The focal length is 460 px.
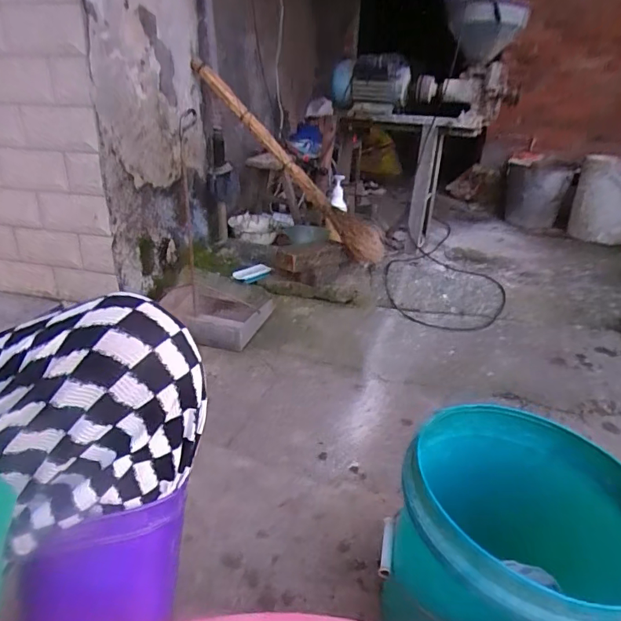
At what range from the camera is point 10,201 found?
1199mm

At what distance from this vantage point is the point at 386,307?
4.894 feet

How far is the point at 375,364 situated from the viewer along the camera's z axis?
118.3 centimetres

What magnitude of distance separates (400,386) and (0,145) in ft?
3.699

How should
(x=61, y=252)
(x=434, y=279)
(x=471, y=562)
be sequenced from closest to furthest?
1. (x=471, y=562)
2. (x=61, y=252)
3. (x=434, y=279)

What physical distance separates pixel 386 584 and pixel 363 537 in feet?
0.234

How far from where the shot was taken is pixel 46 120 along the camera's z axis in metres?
1.090

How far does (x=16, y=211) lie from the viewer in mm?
1207

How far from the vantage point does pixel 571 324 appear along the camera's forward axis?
4.542 ft

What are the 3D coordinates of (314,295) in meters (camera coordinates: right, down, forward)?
(0.012, -0.049, 1.478)

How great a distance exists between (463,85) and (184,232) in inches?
42.39

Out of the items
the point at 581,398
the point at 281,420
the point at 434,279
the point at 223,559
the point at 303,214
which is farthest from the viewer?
the point at 303,214

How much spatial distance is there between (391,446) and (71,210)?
37.65 inches

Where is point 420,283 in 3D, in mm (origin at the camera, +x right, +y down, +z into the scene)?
(362, -88, 1523)

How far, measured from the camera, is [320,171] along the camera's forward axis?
72.41 inches

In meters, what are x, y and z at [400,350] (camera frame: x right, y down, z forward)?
(0.244, 0.108, 1.268)

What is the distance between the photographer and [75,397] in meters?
0.315

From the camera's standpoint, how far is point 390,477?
81.8 centimetres

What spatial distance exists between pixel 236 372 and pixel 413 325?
1.895ft

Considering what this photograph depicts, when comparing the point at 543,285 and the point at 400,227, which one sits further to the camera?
the point at 400,227

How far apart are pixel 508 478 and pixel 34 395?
54.1 cm

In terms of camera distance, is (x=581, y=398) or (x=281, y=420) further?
(x=581, y=398)

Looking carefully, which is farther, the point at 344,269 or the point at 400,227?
the point at 400,227
